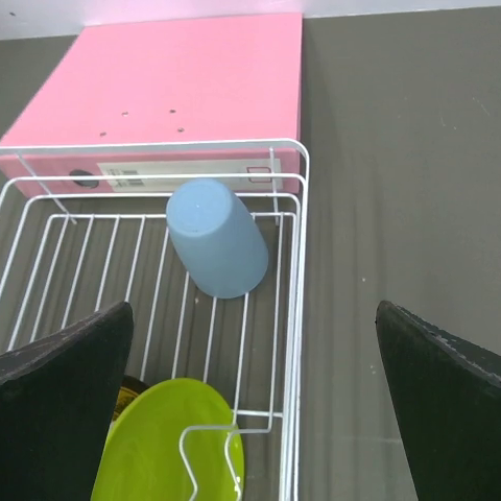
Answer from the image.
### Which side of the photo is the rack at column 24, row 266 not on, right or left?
Right.

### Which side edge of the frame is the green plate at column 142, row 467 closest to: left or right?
Left.

